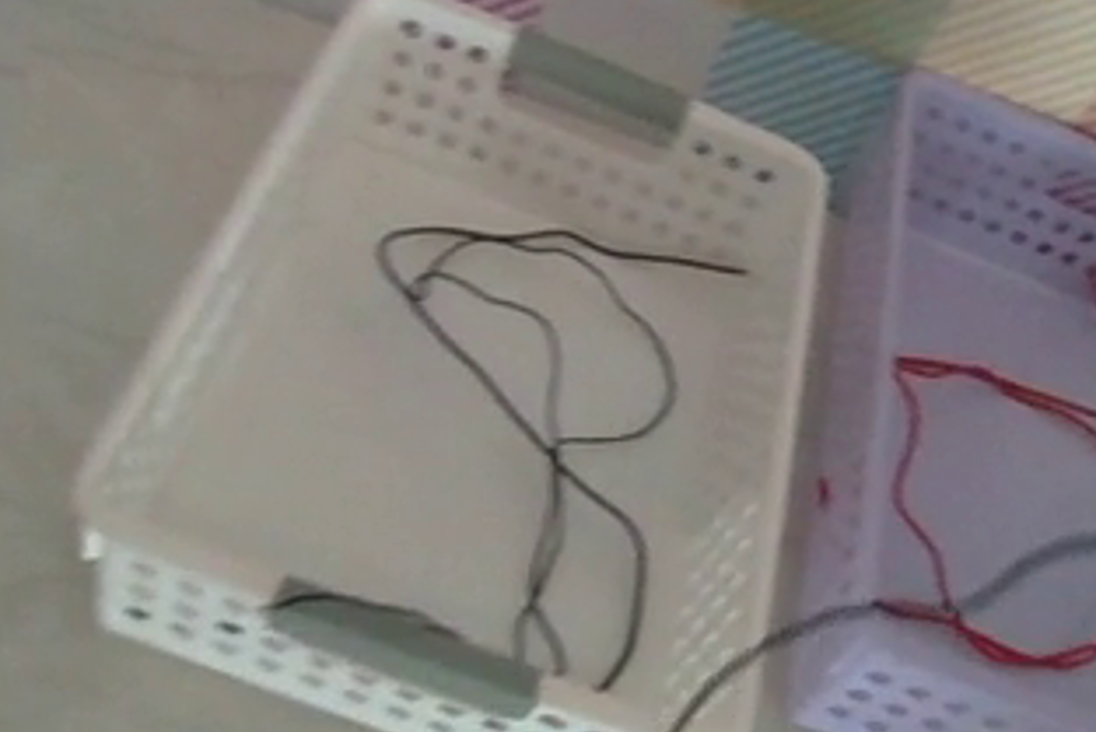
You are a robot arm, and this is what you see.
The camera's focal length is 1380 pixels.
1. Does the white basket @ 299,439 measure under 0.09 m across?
No.
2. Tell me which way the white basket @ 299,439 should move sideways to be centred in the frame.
Right.
